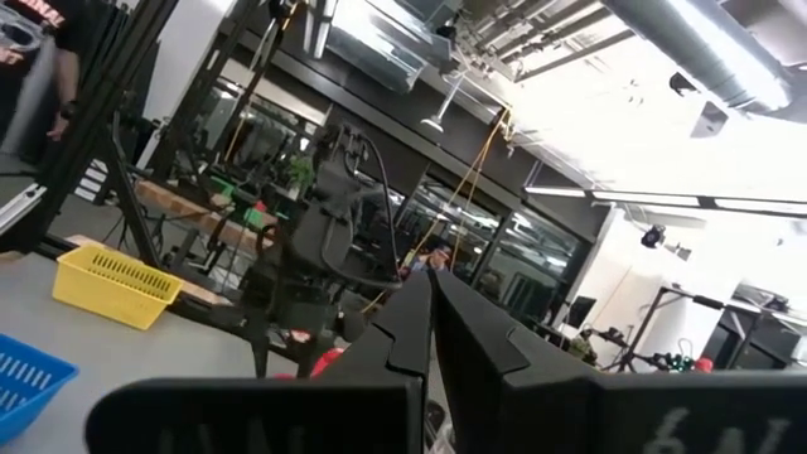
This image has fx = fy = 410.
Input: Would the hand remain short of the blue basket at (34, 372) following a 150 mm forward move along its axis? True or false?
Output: true
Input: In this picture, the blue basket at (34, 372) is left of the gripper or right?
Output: That's left.
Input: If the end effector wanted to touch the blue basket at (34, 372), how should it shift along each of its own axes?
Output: It's 328 mm left, 188 mm down and 189 mm forward in the gripper's frame.
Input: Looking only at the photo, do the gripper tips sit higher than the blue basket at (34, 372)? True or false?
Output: True.
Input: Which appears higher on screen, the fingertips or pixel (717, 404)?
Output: The fingertips are higher in the photo.
